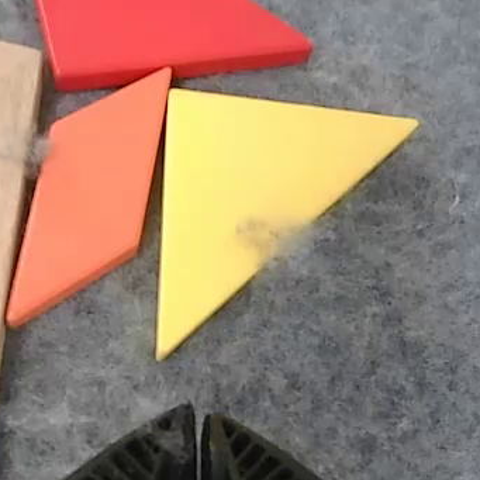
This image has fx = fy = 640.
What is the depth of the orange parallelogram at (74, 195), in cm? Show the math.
Actual size: about 2.5 cm
Edges: (36, 186), (145, 212)
Size in pixels = sqrt((145 - 36)^2 + (212 - 186)^2) = 112 px
Depth = focal length * actual size / size in pixels = 640 * 2.5 / 112 = 14.3 cm
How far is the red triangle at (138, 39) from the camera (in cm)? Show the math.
Actual size: about 6.8 cm
Edges: (44, 39), (307, 39)
Size in pixels = 307 - 44 = 263 px
Depth = focal length * actual size / size in pixels = 640 * 6.8 / 263 = 16.5 cm
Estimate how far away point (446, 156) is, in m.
0.178
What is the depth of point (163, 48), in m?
0.163
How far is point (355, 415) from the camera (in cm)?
16.1
